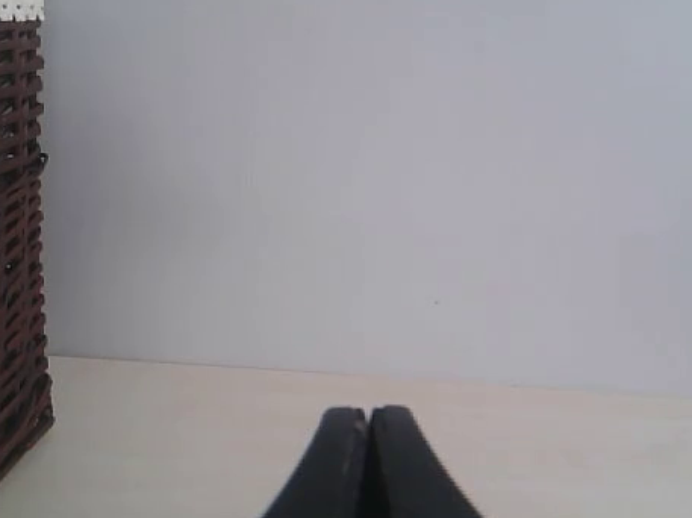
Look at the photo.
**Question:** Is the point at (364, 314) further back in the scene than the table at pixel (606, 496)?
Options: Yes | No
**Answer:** Yes

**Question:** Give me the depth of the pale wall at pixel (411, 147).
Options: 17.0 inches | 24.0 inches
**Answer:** 24.0 inches

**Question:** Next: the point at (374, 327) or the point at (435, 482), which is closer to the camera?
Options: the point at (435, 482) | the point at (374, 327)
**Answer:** the point at (435, 482)

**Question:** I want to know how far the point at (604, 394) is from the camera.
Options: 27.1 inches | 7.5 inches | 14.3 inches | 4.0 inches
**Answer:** 27.1 inches

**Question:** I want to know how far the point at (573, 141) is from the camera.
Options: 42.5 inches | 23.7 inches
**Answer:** 23.7 inches

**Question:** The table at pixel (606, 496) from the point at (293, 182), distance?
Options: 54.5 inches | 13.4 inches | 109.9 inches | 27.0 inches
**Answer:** 13.4 inches

